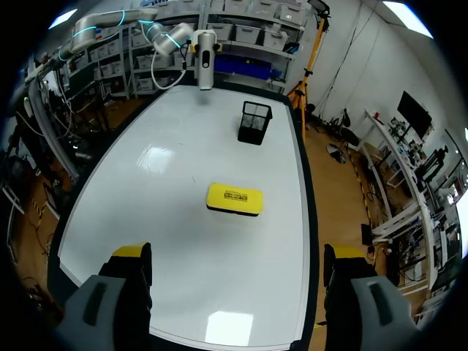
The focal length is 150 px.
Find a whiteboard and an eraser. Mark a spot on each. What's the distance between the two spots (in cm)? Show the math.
Whiteboard: pixel (169, 183), depth ≈ 32.2 cm
Eraser: pixel (234, 199), depth ≈ 29.6 cm
Offset in the image plane ≈ 15.0 cm
Depth offset = 32.2 − 29.6 = 2.6 cm
Straight-line distance = √(offset in the image plane² + depth offset²) = √(15.0² + 2.6²) = 15.2 cm
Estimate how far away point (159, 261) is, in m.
0.223
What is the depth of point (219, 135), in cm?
44.2
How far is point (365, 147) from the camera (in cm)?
226.8
